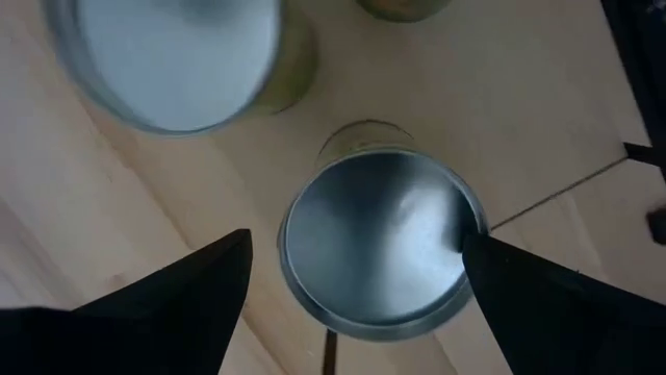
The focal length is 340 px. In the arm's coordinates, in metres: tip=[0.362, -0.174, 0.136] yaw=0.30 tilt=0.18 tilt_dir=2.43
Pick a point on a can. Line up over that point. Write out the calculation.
Can: pixel (382, 215)
Where the gripper would land: (366, 244)
Offset right in the image ≈ 0.005 m
Offset up in the image ≈ 0.010 m
Image right, in the arm's axes = (cos(yaw), sin(yaw)) = (cos(0.30), sin(0.30)) = (0.955, 0.296)
Image up, in the arm's axes = (-sin(yaw), cos(yaw)) = (-0.296, 0.955)
Move = offset right × image right + offset up × image up = 0.005 × (0.955, 0.296) + 0.010 × (-0.296, 0.955) = (0.002, 0.011) m
New position = tip + move = (0.362, -0.174) + (0.002, 0.011) = (0.364, -0.163) m
Length of the move = √(0.002² + 0.011²) = 0.011 m
Lined up already (within 0.02 m)? 0.011 < 0.02, so yes
